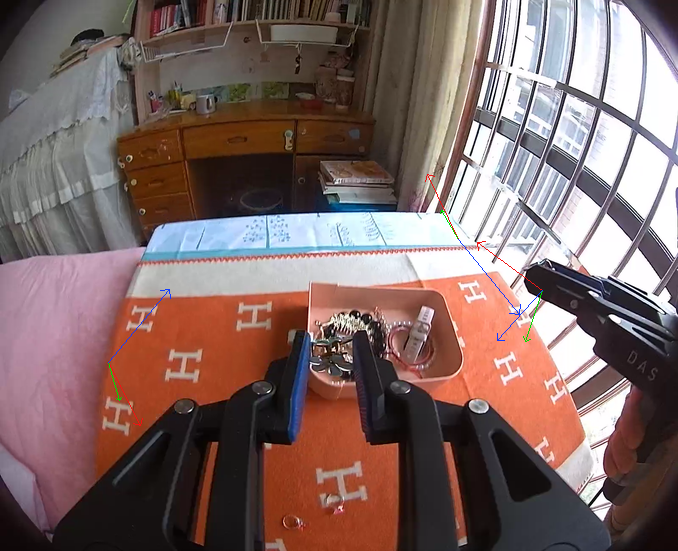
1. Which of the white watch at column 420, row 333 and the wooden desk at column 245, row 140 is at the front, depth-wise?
The white watch.
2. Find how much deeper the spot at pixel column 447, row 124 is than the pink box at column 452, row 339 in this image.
0.331 metres.
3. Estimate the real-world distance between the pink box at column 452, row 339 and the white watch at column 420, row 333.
0.055 metres.
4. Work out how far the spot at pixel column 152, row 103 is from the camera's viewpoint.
0.957 metres.
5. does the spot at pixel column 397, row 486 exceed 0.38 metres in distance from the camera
No.
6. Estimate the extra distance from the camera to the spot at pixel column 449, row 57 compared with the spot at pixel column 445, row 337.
0.181 metres.
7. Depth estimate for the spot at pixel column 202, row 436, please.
0.059 metres.
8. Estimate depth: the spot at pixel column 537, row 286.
0.122 metres.
